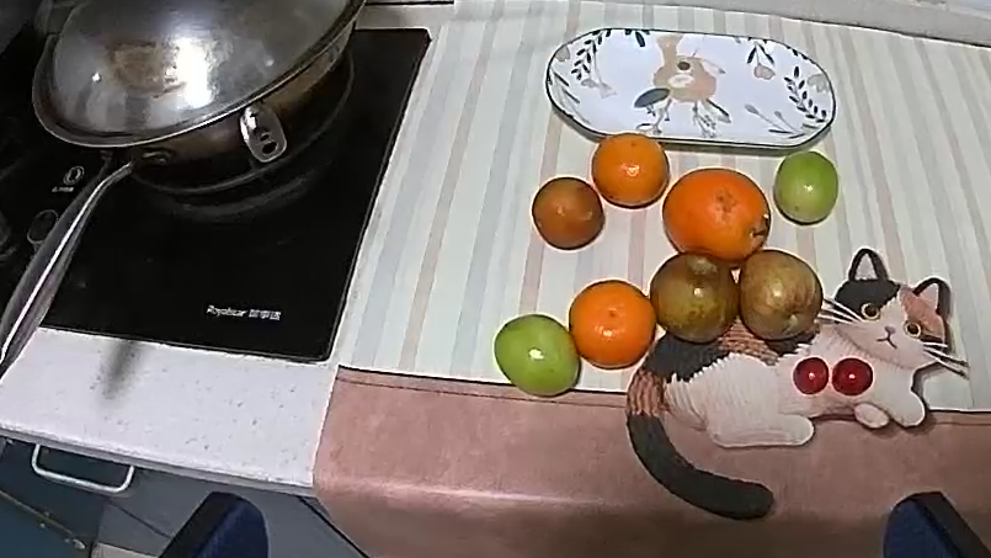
A person stands in front of the camera, facing it. Which of their hands, left or right, is farther from the brownish fruit located at x=692, y=293? right
Where would the brownish fruit located at x=692, y=293 land, bottom or top, once the image is given a quarter-turn counterclockwise? top
